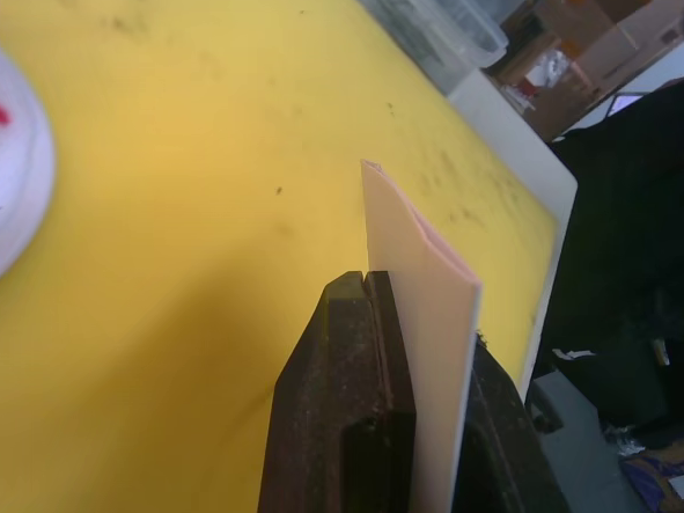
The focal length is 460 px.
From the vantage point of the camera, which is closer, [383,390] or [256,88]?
[383,390]

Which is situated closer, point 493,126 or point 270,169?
point 270,169

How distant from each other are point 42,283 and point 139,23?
136 mm

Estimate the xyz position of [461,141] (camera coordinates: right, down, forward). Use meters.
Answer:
(0.093, -0.090, 0.356)

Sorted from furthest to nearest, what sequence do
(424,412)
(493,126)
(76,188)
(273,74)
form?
(493,126), (273,74), (76,188), (424,412)

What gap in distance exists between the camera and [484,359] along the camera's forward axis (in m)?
0.068

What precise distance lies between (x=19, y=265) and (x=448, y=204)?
230 mm

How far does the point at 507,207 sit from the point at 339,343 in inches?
12.11

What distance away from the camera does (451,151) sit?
0.335 m

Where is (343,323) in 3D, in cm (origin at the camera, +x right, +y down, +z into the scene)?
(0.0, 1.0, 7.1)

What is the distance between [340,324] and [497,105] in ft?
1.653

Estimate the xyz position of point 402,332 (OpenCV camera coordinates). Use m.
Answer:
(0.009, 0.012, 0.069)

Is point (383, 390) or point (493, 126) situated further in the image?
point (493, 126)

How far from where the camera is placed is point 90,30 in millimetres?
180

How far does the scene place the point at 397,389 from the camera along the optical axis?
0.203ft

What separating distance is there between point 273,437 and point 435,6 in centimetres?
39.9

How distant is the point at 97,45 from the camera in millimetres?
179

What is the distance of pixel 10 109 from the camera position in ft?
0.411

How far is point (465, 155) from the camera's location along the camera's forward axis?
34.7 cm

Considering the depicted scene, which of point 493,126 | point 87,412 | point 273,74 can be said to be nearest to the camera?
point 87,412

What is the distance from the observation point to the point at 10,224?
0.113m

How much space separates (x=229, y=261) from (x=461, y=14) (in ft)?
1.402

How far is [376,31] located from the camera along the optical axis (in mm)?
379
